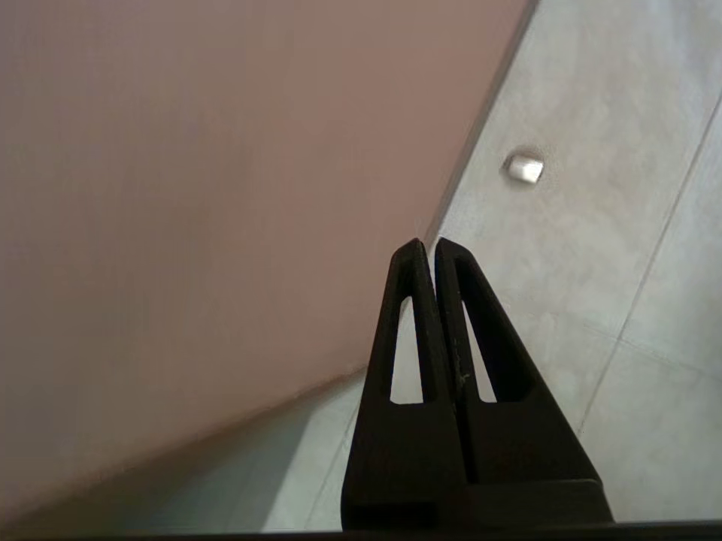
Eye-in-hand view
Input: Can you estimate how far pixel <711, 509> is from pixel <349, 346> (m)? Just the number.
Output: 0.546
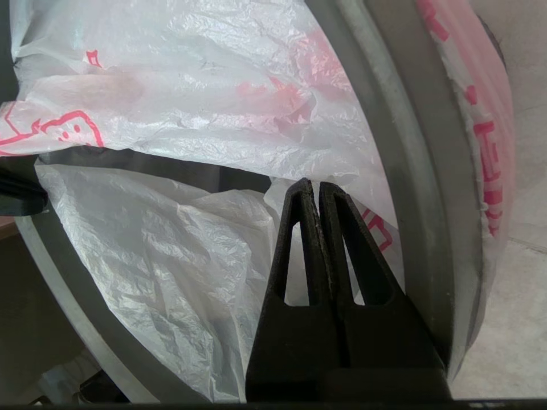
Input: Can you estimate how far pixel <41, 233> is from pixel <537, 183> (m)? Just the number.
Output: 0.363
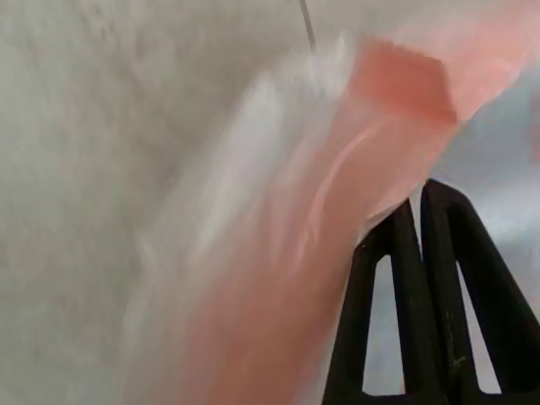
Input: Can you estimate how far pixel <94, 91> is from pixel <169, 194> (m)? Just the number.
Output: 0.073
